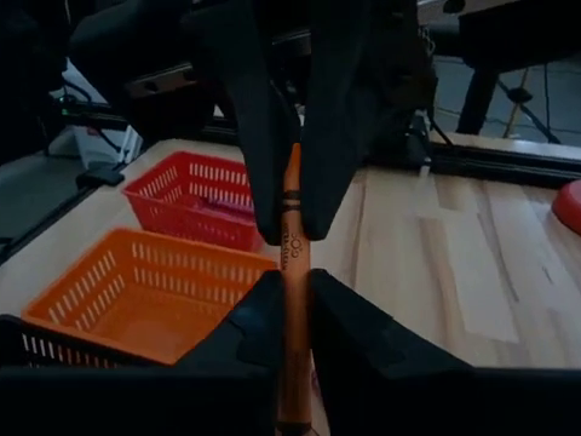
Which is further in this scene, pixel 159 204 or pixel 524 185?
pixel 524 185

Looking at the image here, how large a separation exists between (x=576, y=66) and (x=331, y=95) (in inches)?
225.63

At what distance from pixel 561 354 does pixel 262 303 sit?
1.110 feet

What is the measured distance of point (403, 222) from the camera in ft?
1.546

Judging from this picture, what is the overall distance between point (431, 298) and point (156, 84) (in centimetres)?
30.2

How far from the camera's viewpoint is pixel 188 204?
0.468 metres

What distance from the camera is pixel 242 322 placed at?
0.239 ft

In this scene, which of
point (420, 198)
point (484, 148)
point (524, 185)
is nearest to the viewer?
point (420, 198)

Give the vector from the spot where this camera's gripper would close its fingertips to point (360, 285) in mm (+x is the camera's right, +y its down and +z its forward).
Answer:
(63, 44, 265)

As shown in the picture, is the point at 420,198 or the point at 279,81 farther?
the point at 420,198

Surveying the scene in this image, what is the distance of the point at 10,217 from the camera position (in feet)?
5.661

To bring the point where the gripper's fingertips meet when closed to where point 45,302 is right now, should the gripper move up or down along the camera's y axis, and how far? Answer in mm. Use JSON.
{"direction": "down", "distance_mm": 39}

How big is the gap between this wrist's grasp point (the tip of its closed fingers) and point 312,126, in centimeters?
4.5

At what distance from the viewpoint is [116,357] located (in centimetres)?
22.8

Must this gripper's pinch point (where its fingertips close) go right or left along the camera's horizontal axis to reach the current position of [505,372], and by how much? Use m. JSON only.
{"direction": "right", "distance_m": 0.018}

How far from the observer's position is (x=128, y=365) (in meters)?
0.228

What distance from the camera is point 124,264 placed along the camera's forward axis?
33.2 cm

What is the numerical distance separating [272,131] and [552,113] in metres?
4.147

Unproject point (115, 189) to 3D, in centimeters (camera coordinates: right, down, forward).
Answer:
(-22.6, -3.7, 49.1)

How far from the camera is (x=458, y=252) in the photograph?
0.430 m

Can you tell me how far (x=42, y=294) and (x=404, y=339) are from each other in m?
0.267

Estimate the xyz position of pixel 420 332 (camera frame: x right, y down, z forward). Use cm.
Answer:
(10.6, 9.4, 33.2)

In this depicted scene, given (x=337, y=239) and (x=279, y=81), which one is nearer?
(x=279, y=81)

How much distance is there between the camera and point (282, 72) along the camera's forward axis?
0.518 feet

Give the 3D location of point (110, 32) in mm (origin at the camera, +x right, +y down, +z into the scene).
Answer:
(-71, -73, 149)

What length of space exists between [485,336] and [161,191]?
347 millimetres

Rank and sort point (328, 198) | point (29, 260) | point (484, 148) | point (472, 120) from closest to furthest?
point (328, 198)
point (29, 260)
point (484, 148)
point (472, 120)
